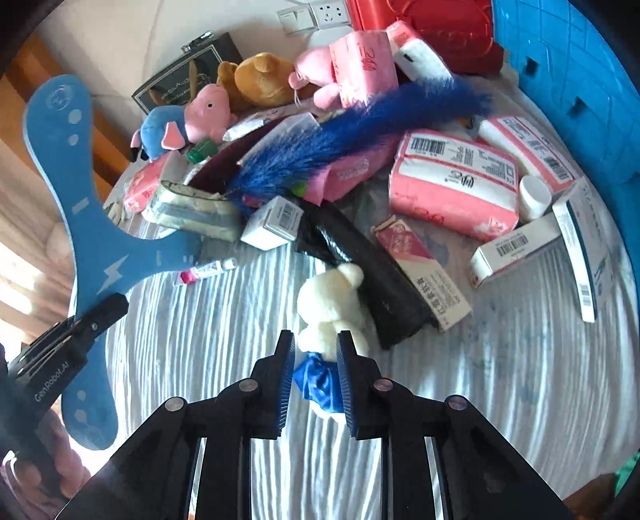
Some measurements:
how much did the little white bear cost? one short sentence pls Can't tell its price from the photo.
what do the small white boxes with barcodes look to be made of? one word Cardboard
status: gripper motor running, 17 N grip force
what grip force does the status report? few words 17 N
Say the depth of the blue feather duster at 360,132. Give it in centimeters. Roughly 17.8 centimetres.
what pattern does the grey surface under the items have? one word Striped
